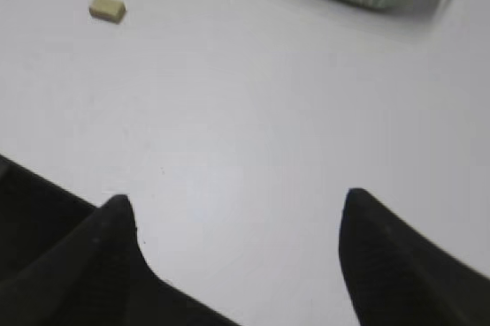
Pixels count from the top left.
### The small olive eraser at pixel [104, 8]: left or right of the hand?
Left.

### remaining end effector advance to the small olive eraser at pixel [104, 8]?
37.8 centimetres.

